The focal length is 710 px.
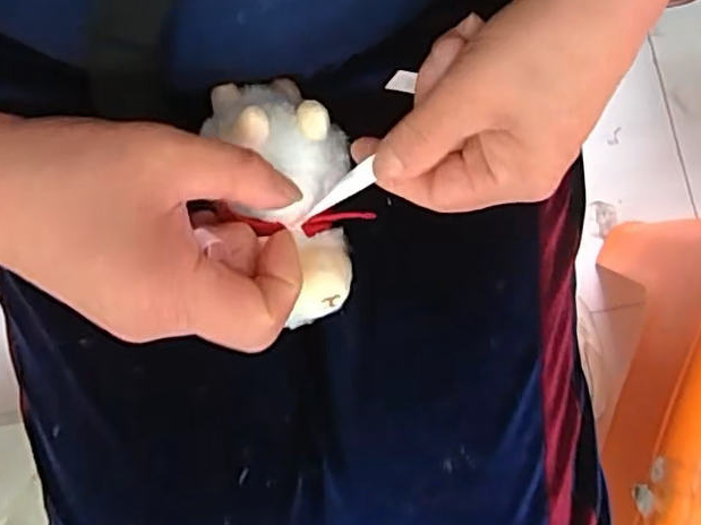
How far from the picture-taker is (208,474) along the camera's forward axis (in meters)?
0.307

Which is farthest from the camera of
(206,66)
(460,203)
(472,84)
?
(206,66)

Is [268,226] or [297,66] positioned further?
[297,66]

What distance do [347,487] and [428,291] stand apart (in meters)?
0.087

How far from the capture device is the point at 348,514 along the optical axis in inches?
12.18

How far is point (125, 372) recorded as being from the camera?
31.4 centimetres

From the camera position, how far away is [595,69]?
0.819ft

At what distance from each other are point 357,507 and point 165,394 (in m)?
0.092

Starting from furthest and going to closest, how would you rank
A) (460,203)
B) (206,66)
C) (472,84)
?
(206,66), (460,203), (472,84)

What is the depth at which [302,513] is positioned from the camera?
0.320 meters

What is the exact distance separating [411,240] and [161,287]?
0.363 feet

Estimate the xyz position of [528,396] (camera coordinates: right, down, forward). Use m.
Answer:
(0.076, 0.055, 0.301)

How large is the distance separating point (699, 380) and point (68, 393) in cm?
34.0

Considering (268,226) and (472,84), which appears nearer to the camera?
(472,84)

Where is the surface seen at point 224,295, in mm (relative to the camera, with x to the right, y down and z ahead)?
(-44, 10, 268)

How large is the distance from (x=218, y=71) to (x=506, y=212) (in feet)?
0.500

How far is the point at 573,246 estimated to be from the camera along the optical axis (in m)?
0.336

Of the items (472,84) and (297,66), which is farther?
(297,66)

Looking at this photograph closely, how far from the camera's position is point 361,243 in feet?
1.084

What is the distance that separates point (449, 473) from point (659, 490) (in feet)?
0.634

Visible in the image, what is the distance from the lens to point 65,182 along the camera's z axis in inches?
9.89

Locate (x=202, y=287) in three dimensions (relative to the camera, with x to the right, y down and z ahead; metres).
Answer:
(-0.052, 0.007, 0.263)

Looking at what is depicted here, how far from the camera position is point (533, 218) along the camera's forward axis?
317 millimetres
